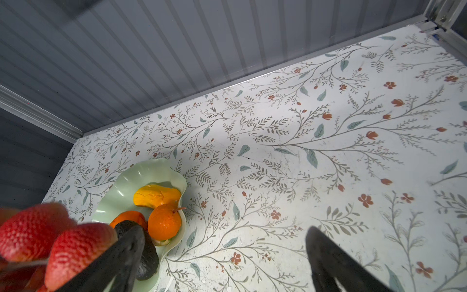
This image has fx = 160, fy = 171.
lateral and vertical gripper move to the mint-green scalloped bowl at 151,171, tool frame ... 6.3 in to the left / 5.1 in down
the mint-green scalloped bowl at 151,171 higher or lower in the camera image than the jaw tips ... higher
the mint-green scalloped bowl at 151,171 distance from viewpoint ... 14.3 in
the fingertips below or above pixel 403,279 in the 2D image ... above
